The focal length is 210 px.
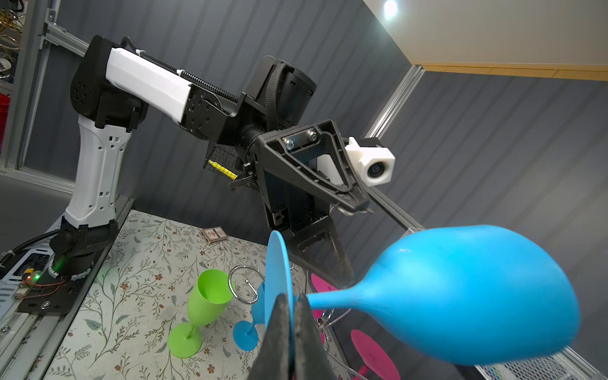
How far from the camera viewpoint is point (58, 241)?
40.5 cm

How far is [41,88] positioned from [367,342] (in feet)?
3.056

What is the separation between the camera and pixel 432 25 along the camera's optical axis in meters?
0.629

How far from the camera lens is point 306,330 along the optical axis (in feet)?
0.236

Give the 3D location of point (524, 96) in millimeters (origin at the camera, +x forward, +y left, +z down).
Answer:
(566, -617, -220)

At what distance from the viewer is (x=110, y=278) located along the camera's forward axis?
0.506 metres

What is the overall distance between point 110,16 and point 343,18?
0.663 m

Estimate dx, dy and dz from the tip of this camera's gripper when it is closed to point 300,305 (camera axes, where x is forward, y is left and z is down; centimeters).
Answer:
(-1.0, -0.4, -0.6)

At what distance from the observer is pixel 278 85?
9.20 inches

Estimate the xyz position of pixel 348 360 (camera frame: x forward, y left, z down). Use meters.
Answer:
(0.721, -0.190, 0.556)

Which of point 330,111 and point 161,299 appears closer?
point 161,299

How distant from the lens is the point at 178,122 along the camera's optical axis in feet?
0.942

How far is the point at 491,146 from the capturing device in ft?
1.931

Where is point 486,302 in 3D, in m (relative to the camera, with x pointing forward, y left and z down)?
(0.108, -0.098, 0.056)

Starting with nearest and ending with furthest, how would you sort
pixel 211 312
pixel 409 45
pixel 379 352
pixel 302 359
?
1. pixel 302 359
2. pixel 379 352
3. pixel 211 312
4. pixel 409 45

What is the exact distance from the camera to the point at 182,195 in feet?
2.643

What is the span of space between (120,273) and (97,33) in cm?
57.4

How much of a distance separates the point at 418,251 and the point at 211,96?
10.24 inches

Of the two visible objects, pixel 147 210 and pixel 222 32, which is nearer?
pixel 222 32

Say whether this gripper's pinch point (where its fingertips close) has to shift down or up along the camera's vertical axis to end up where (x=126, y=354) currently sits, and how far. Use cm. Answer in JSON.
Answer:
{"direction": "down", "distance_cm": 25.8}

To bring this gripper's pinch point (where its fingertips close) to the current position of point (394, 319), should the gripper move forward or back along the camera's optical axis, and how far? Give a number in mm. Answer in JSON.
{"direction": "forward", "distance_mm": 25}

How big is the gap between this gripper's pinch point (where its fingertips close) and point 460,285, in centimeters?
9.2

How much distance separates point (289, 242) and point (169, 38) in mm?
667

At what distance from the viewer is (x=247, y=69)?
687 mm

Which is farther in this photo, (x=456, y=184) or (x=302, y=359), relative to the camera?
(x=456, y=184)

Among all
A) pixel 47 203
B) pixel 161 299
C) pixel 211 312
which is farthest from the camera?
pixel 47 203

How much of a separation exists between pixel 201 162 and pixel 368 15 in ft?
2.482
